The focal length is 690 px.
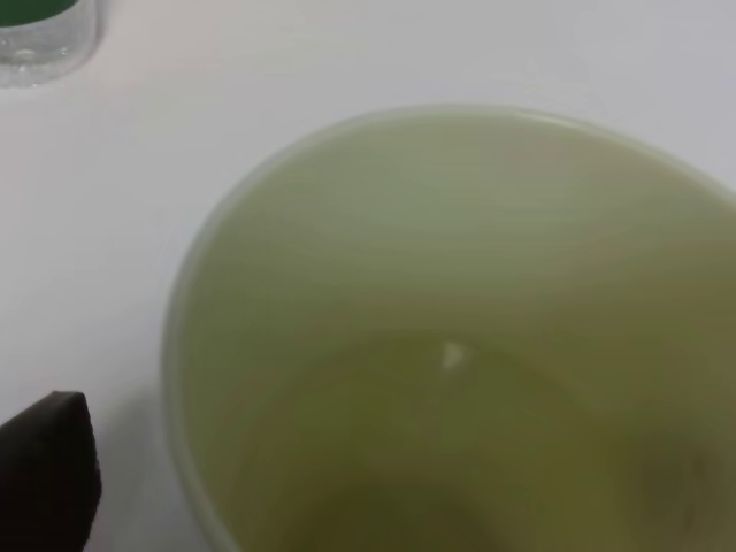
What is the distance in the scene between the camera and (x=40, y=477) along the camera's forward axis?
0.100 metres

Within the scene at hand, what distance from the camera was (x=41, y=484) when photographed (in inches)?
3.95

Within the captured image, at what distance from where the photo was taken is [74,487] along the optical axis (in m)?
0.110

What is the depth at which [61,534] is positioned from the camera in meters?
0.106
